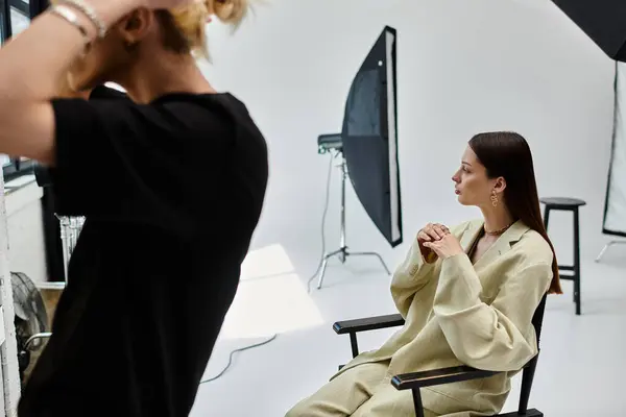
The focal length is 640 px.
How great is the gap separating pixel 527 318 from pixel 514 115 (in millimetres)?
4013

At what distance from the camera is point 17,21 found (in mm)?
3271

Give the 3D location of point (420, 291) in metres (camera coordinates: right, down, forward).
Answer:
(0.34, 0.26, 2.02)

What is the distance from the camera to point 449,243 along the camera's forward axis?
179cm

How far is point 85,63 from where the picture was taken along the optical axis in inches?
23.1

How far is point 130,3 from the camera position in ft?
1.74

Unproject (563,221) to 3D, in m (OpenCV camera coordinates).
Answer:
(2.14, 0.11, 5.44)

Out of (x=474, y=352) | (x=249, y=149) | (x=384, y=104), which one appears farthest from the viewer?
(x=384, y=104)

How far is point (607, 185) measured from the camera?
4.96 meters

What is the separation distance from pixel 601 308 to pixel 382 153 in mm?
1977

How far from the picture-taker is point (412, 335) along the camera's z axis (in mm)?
1987

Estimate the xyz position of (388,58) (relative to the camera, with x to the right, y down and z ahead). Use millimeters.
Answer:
(334, -660, 2807)

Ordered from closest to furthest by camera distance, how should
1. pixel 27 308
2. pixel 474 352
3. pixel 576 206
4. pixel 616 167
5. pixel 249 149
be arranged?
1. pixel 249 149
2. pixel 474 352
3. pixel 27 308
4. pixel 576 206
5. pixel 616 167

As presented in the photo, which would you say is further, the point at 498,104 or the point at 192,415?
the point at 498,104

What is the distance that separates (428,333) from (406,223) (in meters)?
3.68

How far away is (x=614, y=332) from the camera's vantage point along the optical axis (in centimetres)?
357

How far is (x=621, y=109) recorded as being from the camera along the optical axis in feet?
16.0

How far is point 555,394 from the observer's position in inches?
113

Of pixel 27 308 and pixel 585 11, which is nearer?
pixel 585 11

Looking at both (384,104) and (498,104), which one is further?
(498,104)

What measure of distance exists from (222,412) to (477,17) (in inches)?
155

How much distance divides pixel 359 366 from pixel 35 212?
6.74ft

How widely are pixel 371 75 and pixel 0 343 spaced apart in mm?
2199
